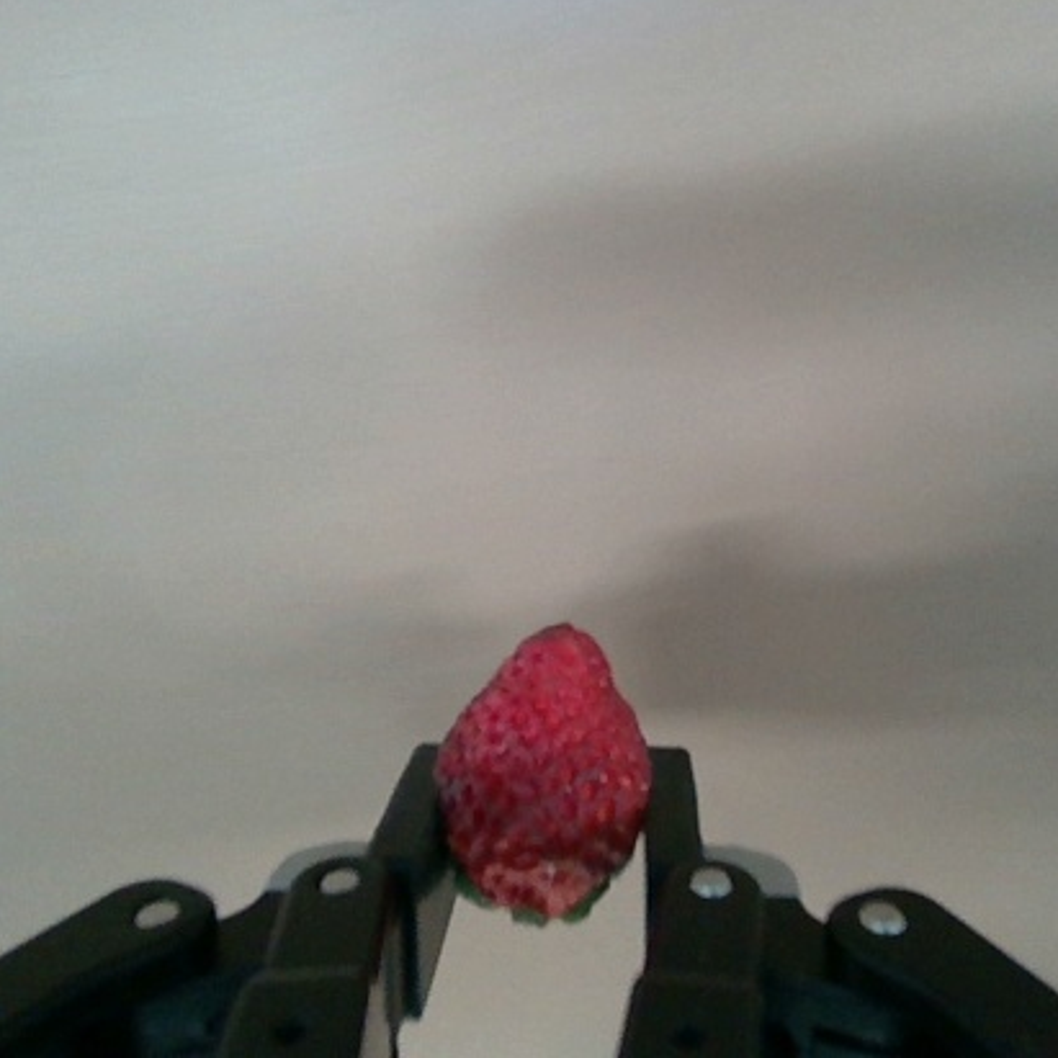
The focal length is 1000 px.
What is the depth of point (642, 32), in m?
0.18
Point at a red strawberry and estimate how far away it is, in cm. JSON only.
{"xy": [544, 760], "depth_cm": 13.2}
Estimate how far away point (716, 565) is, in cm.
20.4
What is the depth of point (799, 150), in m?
0.18
